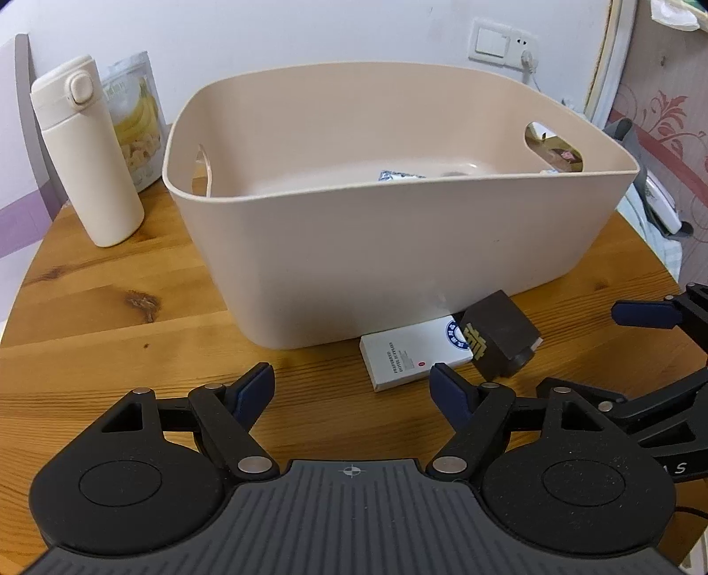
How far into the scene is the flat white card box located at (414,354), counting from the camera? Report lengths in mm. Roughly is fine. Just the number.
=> 180
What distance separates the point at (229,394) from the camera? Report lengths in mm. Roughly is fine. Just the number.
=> 101
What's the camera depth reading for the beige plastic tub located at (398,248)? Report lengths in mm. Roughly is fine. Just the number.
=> 131
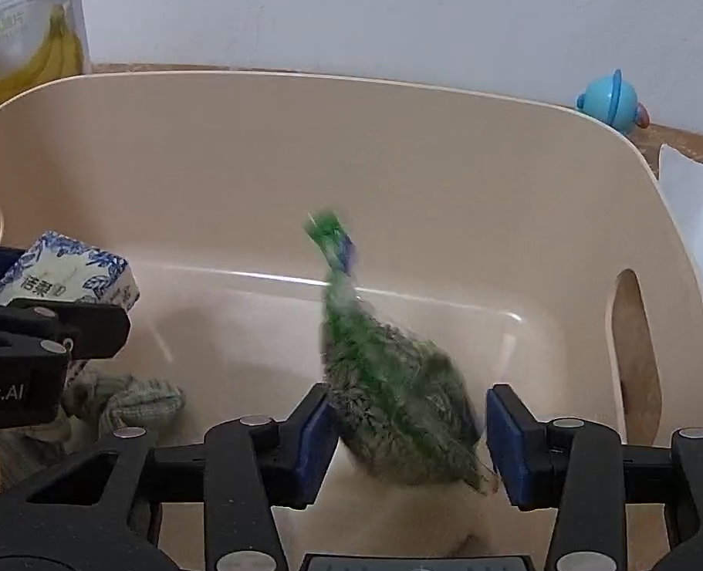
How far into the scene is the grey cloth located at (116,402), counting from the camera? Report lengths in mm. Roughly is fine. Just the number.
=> 222
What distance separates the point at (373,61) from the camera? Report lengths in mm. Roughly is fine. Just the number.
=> 510
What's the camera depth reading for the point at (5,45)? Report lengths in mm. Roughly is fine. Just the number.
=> 341
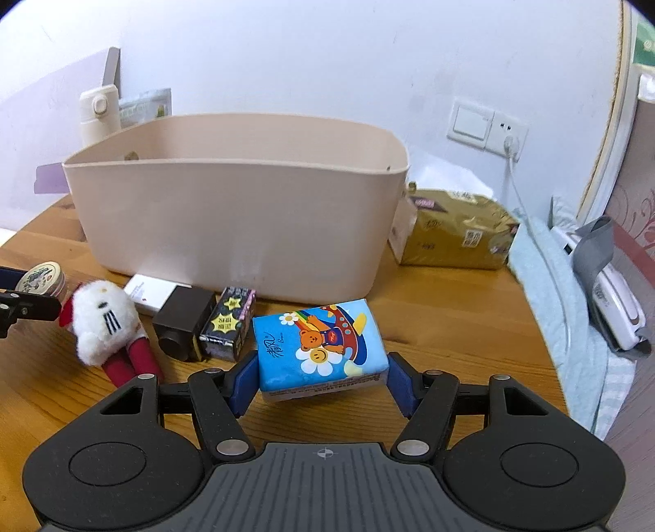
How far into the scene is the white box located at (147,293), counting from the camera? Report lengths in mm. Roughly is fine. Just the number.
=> 217
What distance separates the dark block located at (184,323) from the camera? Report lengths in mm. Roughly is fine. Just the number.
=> 177
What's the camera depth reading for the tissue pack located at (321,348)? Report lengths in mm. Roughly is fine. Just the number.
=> 130
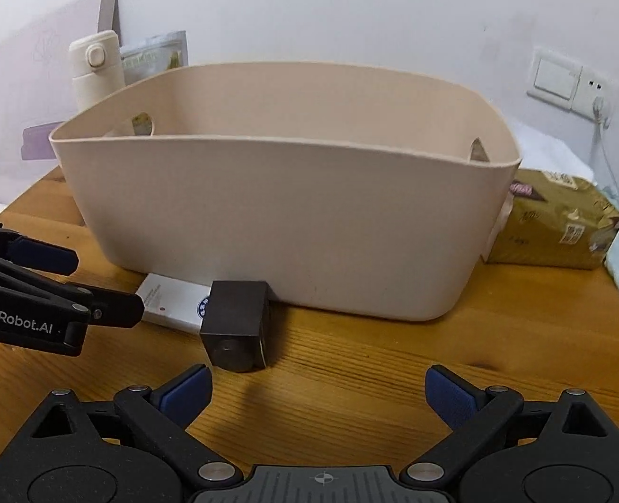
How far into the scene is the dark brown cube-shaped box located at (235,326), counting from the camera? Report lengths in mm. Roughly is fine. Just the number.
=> 177
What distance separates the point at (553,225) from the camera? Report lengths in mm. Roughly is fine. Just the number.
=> 227
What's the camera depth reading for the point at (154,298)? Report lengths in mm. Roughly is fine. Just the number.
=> 213
